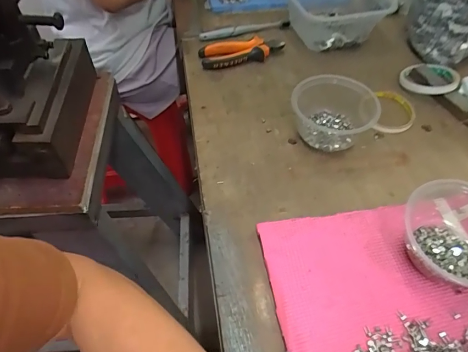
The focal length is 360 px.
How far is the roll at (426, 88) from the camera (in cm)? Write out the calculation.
Edges: (399, 76), (460, 81)
Actual size parallel to the image plane ≈ 10.1 cm
Size in pixels = √((460 − 399)² + (81 − 76)²) = 61 px
Distance from the camera = focal length × actual size ÷ size in pixels = 360 × 10.1 ÷ 61 = 59.6 cm
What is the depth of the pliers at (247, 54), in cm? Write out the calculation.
Edges: (199, 56), (285, 43)
Actual size parallel to the image plane ≈ 15.5 cm
Size in pixels = √((285 − 199)² + (56 − 43)²) = 87 px
Distance from the camera = focal length × actual size ÷ size in pixels = 360 × 15.5 ÷ 87 = 64.1 cm
